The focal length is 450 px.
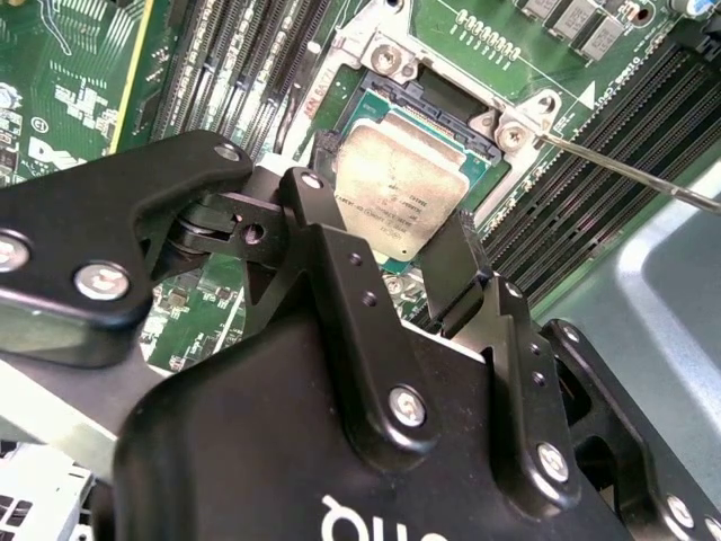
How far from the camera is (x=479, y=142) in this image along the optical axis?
14.5 centimetres

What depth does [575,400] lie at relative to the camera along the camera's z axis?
111 mm

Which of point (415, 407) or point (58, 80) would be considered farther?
point (58, 80)

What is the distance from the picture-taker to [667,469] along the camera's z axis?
0.092 m

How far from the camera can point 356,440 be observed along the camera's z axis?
0.065 m

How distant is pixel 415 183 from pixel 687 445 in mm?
111

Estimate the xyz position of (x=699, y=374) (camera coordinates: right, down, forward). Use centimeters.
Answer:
(10.3, 3.2, 13.3)

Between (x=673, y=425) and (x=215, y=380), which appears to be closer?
(x=215, y=380)

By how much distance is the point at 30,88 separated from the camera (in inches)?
5.52

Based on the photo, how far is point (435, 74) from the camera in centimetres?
13.4

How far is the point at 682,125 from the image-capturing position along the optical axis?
14.1cm

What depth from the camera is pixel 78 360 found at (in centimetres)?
6.2

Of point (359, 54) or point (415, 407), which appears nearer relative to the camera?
point (415, 407)

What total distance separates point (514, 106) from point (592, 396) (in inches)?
3.50

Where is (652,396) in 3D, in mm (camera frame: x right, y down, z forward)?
(94, 41, 140)

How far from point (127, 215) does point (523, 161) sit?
0.125 metres

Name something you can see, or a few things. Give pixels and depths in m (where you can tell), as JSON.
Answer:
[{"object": "open dark socket", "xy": [442, 104], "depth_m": 0.139}, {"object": "thin wire lever", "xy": [631, 171]}]

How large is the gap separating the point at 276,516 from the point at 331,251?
0.049 m
